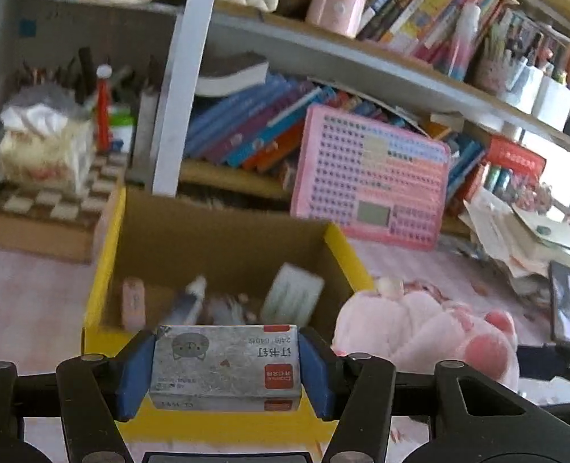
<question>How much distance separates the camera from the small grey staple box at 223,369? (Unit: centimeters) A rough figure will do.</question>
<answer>around 13 centimeters</answer>
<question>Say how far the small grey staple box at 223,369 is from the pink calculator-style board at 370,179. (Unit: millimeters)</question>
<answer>around 667 millimeters</answer>
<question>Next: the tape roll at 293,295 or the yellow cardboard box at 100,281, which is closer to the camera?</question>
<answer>the yellow cardboard box</answer>
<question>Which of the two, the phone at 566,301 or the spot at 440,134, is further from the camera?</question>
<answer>the spot at 440,134</answer>
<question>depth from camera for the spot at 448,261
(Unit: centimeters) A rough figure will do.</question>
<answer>around 80 centimeters</answer>
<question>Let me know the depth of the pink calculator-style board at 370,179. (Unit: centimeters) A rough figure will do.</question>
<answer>around 76 centimeters</answer>
